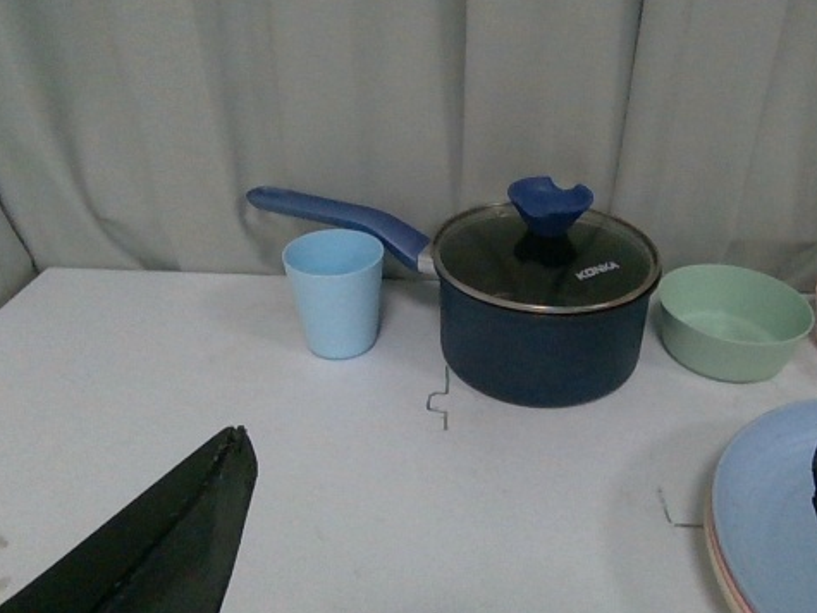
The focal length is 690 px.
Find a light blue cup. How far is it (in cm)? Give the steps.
Position in the image: (348, 314)
Edges: (332, 229), (332, 359)
Size in pixels = 359 − 229 = 130 px
Real size ≈ 10.4 cm
Distance = focal length × real size ÷ size in pixels = 690 × 10.4 ÷ 130 = 55.2 cm
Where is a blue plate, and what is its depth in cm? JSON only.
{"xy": [750, 489], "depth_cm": 40.9}
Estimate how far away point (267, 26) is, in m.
0.514
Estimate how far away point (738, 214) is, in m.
0.597
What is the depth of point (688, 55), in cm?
50.5
